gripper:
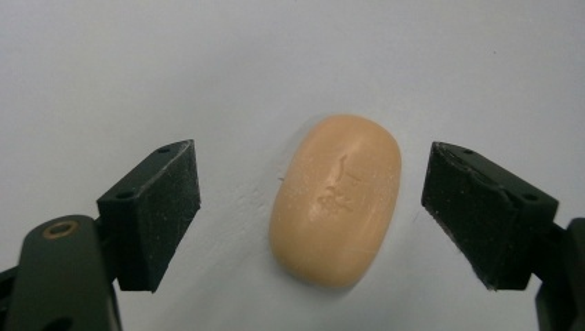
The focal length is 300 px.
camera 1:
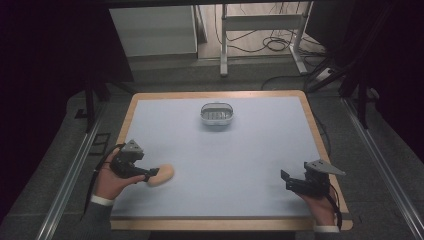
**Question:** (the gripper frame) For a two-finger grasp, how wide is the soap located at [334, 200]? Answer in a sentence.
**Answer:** I'd put it at 5.6 cm.

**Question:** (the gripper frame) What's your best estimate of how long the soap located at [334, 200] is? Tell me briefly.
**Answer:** 8.8 cm end to end.

